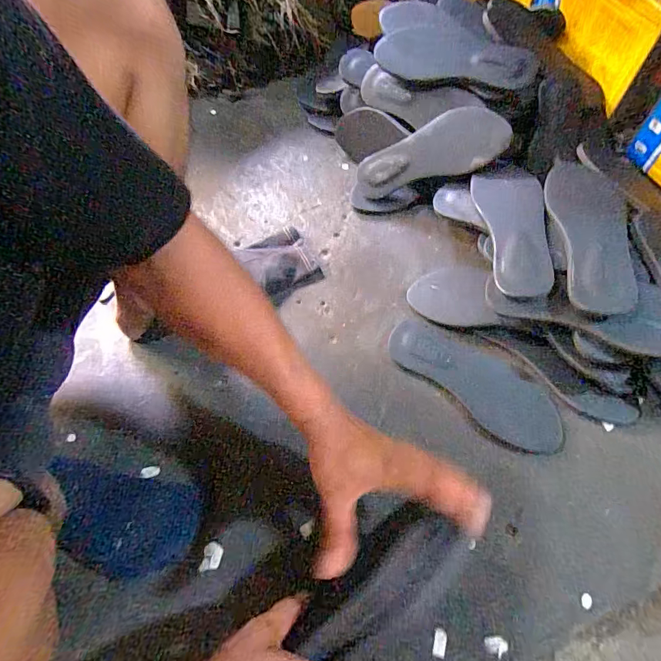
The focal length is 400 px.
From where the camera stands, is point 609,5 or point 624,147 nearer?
point 609,5

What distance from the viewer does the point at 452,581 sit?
47.4 cm

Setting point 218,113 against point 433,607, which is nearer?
point 433,607

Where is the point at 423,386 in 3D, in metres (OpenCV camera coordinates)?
(0.131, 0.071, 0.550)

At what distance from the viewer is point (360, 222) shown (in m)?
0.661

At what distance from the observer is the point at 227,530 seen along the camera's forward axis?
0.526 meters

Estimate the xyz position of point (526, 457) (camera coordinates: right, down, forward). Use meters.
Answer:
(0.249, 0.155, 0.508)

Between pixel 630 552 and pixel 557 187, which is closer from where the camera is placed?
pixel 630 552

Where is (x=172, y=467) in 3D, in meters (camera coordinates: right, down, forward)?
(-0.198, 0.168, 0.558)

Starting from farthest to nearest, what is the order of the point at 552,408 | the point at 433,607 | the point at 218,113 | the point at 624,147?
the point at 218,113 → the point at 624,147 → the point at 552,408 → the point at 433,607

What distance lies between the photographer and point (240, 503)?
54.0cm

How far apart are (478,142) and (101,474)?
0.683m

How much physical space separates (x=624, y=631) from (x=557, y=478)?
150 millimetres

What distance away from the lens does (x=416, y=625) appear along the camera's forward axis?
46.1cm

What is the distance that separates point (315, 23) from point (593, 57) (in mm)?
536

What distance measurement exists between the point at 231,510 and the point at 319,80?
73.3cm

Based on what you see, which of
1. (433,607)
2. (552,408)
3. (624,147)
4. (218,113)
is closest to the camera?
(433,607)

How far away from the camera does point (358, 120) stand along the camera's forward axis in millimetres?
678

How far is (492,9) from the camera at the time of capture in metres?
0.580

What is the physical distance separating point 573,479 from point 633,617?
0.448ft

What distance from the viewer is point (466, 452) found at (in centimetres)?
51.9

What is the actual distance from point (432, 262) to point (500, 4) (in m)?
0.480

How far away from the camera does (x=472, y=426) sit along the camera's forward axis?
20.74 inches
